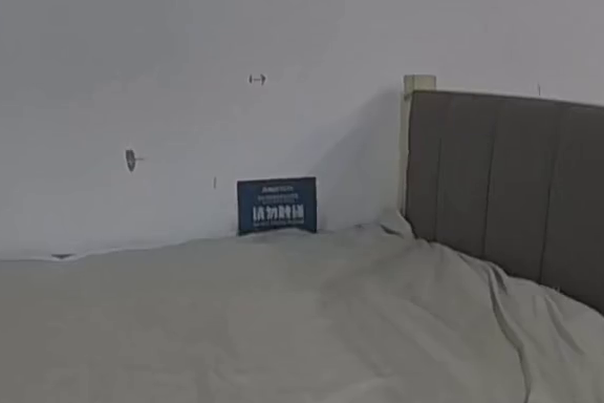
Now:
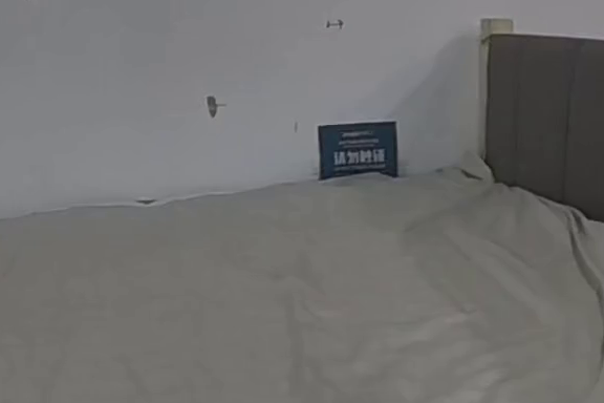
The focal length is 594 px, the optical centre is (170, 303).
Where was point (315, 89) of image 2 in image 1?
[235, 145]
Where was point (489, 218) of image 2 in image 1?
[407, 276]
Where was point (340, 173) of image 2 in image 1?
[258, 229]
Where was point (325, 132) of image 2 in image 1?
[244, 187]
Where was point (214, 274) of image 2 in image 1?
[125, 336]
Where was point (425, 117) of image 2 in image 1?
[345, 172]
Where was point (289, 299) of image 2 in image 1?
[202, 364]
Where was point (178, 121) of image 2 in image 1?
[96, 174]
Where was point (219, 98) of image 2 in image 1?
[138, 151]
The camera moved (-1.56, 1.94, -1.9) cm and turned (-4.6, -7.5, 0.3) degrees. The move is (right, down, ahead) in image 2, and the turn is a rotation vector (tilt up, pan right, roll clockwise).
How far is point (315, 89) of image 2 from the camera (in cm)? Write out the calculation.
Match in image 1: (235, 145)
Lens distortion: too large to triangulate
Depth by eye ~ 117.2 cm
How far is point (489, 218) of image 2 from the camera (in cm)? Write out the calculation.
Match in image 1: (407, 276)
Lens distortion: too large to triangulate
Depth by eye ~ 84.5 cm
